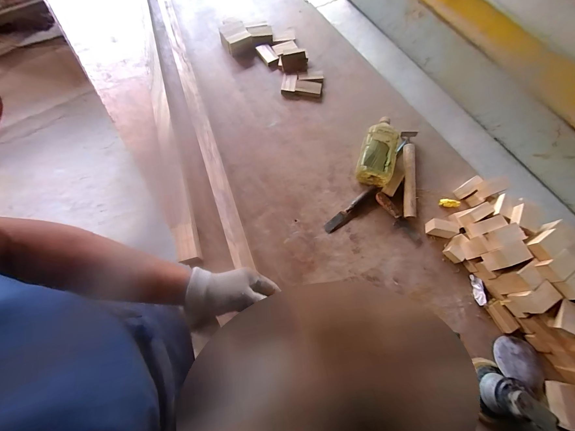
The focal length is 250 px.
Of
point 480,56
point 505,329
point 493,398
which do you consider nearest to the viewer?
point 493,398

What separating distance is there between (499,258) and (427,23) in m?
1.633

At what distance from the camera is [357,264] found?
0.643m

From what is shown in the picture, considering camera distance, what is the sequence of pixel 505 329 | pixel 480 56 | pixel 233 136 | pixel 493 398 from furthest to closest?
1. pixel 480 56
2. pixel 233 136
3. pixel 505 329
4. pixel 493 398

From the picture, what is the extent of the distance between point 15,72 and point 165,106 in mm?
1782

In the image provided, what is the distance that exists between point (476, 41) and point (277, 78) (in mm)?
1405

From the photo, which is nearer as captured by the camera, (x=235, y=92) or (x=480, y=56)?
(x=235, y=92)

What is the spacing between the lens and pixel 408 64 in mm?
1882

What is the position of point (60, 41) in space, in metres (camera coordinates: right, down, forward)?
(-1.561, -1.198, 1.727)

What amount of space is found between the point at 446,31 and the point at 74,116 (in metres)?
2.333

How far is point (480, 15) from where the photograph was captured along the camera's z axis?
143.4 centimetres

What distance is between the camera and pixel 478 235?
59.9 cm

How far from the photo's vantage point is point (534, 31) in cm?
138.7

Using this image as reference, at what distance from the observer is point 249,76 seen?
0.829 meters

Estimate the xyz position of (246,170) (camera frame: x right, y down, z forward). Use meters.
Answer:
(-0.119, -0.129, 0.721)

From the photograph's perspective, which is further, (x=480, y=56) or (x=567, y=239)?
(x=480, y=56)

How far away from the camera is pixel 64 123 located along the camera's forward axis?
5.148 feet

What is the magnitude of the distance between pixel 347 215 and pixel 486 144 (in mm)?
1469

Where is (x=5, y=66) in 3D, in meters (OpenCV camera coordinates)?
(-1.815, -0.958, 1.614)

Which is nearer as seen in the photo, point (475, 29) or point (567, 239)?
point (567, 239)

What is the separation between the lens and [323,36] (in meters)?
0.881

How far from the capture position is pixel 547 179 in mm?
1490

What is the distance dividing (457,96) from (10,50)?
115.94 inches
